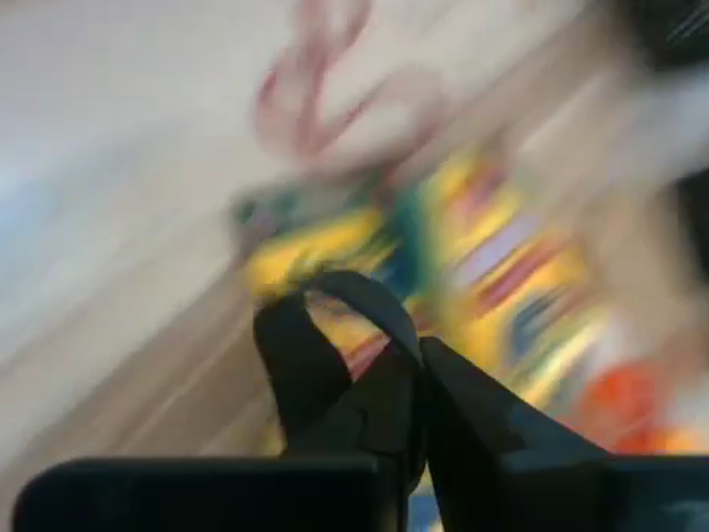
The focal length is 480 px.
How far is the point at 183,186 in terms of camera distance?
0.515 ft

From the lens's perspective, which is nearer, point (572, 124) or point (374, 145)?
point (374, 145)

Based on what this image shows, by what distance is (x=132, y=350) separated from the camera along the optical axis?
0.142 meters

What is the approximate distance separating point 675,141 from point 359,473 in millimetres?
420

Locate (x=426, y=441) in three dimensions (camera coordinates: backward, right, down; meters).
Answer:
(-0.091, 0.014, 0.034)

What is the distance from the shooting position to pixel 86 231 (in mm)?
141

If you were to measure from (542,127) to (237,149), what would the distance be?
18.0 centimetres

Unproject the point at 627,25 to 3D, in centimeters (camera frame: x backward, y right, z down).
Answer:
(-33.5, 19.6, -17.3)

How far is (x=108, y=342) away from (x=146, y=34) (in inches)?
3.86

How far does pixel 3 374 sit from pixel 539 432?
0.433 feet

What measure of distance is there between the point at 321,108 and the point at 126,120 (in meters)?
0.071

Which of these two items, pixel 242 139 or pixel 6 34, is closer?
pixel 6 34

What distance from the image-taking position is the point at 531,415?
0.223ft

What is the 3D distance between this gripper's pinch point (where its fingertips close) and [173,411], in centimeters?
8.2

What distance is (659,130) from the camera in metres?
0.343

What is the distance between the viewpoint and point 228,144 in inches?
6.55

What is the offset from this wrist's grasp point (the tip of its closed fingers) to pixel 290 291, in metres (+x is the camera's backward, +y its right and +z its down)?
(-0.060, -0.037, -0.011)

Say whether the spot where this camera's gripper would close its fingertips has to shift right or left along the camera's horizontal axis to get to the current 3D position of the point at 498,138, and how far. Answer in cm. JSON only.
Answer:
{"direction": "right", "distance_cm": 6.0}

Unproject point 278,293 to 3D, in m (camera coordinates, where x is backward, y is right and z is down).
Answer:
(-0.167, -0.026, 0.010)

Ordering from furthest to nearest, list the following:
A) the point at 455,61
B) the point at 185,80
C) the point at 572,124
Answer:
1. the point at 572,124
2. the point at 455,61
3. the point at 185,80

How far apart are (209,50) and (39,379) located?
11.6 centimetres

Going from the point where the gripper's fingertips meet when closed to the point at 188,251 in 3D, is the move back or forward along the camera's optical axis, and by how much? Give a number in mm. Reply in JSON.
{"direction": "forward", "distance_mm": 46}

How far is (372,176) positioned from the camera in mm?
197

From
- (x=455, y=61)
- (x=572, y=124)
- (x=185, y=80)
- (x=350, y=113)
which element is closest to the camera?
(x=185, y=80)

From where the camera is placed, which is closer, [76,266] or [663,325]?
[76,266]

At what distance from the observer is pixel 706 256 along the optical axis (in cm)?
34.3

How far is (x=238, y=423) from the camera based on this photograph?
0.510ft
